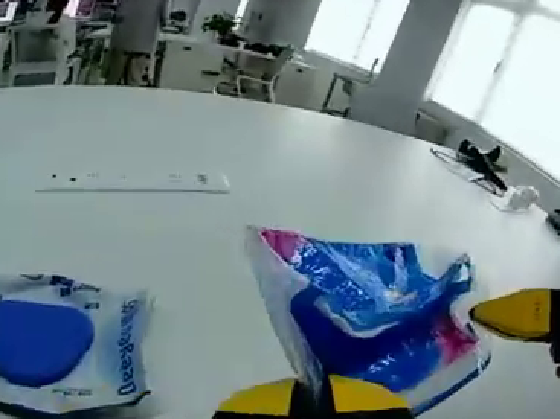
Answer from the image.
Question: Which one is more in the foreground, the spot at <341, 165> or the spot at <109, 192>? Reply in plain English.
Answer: The spot at <109, 192> is closer.

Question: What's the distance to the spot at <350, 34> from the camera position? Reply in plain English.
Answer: Close to 353.5 cm.

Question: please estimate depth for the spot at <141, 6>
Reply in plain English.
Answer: About 198.1 cm from the camera.

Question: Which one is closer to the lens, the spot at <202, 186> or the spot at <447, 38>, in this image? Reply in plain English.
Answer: Should be the spot at <202, 186>.

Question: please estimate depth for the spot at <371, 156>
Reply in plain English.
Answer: Approximately 85.1 cm.

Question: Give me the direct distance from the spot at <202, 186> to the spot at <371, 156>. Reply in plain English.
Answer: 54.7 cm or so.

